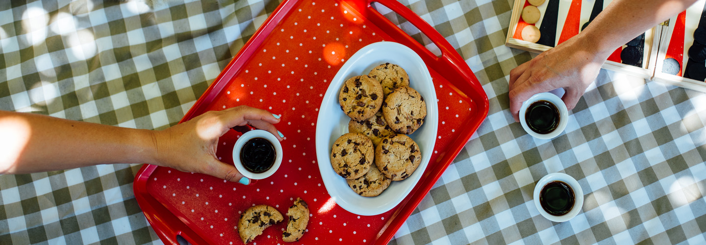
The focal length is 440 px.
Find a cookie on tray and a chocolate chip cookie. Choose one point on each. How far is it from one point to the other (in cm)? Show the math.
Cookie on tray: pixel (404, 110), depth ≈ 54.5 cm
Chocolate chip cookie: pixel (371, 128), depth ≈ 56.9 cm
Gap across the image ≈ 4.6 cm
Depth gap = 56.9 - 54.5 = 2.4 cm
Total distance = √(gap across the image² + depth gap²) = √(4.6² + 2.4²) = 5.2 cm
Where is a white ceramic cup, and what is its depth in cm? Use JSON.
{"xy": [573, 187], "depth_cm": 59.8}
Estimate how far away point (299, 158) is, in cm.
60.6
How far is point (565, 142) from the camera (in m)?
0.629
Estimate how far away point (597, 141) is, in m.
0.628
